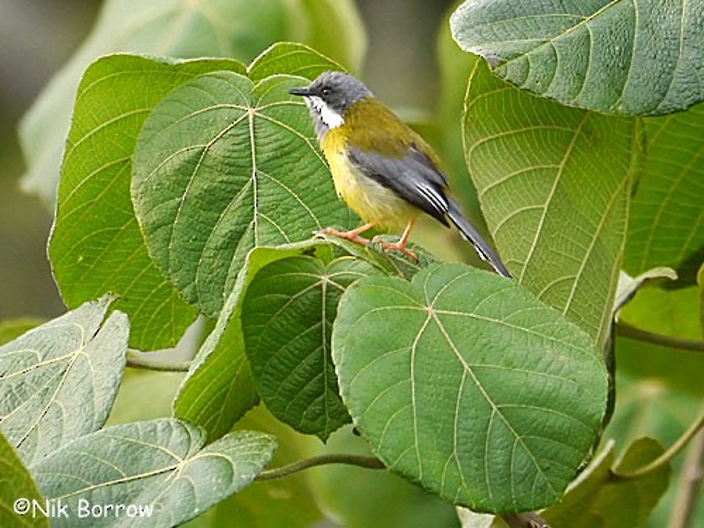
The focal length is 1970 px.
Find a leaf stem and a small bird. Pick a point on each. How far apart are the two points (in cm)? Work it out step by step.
Leaf stem: at (321, 462), depth ≈ 70.7 cm
Small bird: at (382, 165), depth ≈ 89.8 cm
Gap in the image plane ≈ 11.9 cm
Depth gap = 89.8 - 70.7 = 19.1 cm
Distance = sqrt(gap in the image plane^2 + depth gap^2) = sqrt(11.9^2 + 19.1^2) = 22.5 cm
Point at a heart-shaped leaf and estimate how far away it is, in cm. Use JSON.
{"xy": [554, 193], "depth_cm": 77.9}
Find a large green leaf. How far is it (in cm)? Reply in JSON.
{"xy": [106, 196], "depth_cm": 79.8}
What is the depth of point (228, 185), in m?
0.769
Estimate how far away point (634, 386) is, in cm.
110.5
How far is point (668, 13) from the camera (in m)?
0.725
